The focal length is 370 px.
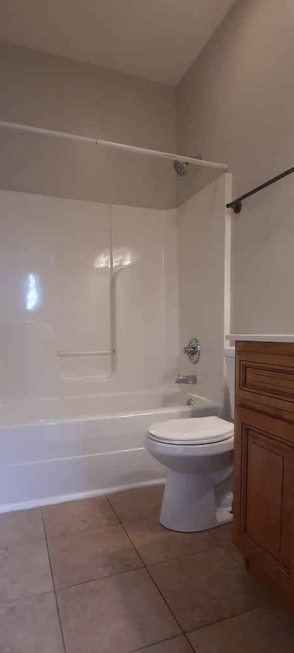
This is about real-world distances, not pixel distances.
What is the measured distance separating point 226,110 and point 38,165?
1.22 metres

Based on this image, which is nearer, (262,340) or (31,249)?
(262,340)

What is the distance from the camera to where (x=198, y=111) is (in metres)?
2.53

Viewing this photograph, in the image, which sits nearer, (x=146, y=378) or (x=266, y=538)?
(x=266, y=538)

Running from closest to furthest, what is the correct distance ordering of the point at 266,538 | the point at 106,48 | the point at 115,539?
1. the point at 266,538
2. the point at 115,539
3. the point at 106,48

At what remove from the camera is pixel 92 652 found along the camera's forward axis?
3.04ft

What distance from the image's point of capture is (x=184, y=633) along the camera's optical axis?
975 mm

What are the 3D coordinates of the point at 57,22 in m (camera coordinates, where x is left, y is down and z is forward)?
(0.50, -1.68, 2.29)

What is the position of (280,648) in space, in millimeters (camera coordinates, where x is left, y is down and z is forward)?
(-373, 904, 915)

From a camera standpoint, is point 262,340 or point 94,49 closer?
point 262,340

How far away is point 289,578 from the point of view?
0.95 metres

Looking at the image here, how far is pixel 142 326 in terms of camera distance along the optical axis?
276 centimetres

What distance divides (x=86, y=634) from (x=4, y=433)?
1005 millimetres

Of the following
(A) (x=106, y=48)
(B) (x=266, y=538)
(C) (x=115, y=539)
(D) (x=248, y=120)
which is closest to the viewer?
(B) (x=266, y=538)

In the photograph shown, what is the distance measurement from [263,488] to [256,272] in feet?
3.73

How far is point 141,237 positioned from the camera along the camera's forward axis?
9.15ft

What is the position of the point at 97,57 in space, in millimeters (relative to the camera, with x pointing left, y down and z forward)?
(308, -1692, 2581)

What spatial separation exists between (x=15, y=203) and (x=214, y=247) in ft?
4.29

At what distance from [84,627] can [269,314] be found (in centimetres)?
146

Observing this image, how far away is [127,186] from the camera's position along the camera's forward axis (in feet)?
9.12

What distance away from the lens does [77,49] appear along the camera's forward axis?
252 cm

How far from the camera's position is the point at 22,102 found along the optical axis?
98.5 inches

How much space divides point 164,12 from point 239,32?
1.44ft
